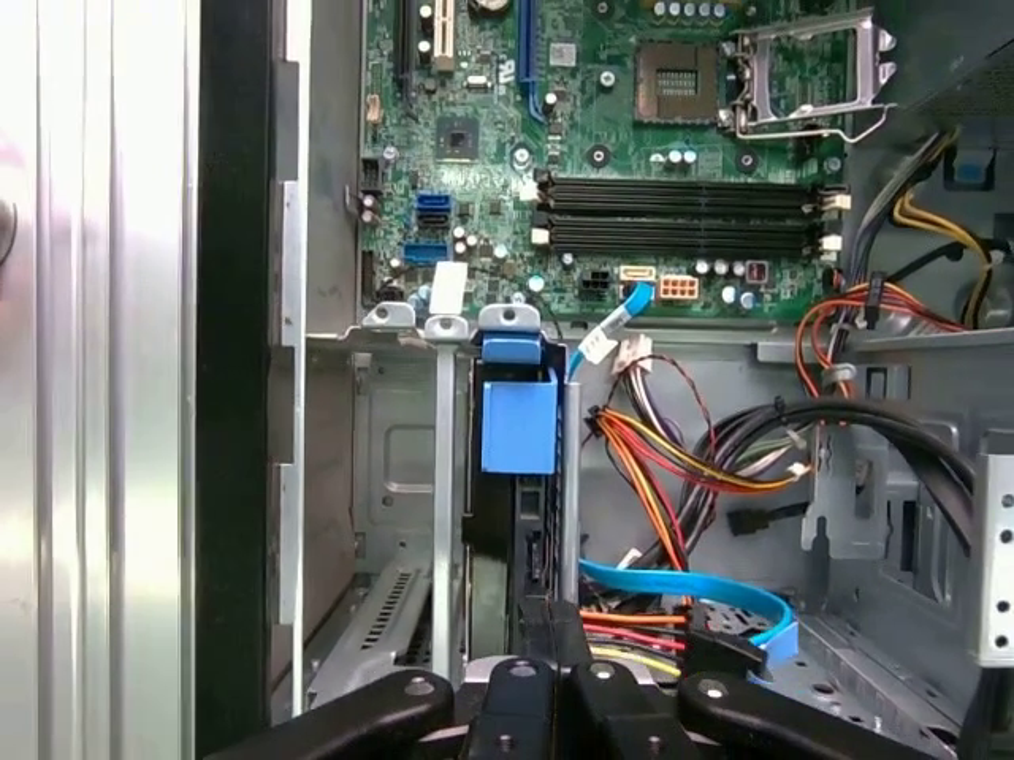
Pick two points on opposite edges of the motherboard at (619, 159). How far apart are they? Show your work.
Actual size ≈ 23.8 cm
Opposite edges: (363, 158), (842, 161)
Size in pixels = √((842 − 363)² + (161 − 158)²) = 479 px
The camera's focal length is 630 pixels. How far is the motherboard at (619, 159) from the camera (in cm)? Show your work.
Depth = focal length × actual size ÷ size in pixels = 630 × 23.8 ÷ 479 = 31.3 cm
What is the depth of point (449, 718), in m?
0.104
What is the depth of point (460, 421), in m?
0.187
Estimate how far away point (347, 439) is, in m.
0.316
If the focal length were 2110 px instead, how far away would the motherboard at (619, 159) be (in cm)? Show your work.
Depth = focal length × actual size ÷ size in pixels = 2110 × 23.8 ÷ 479 = 104.8 cm
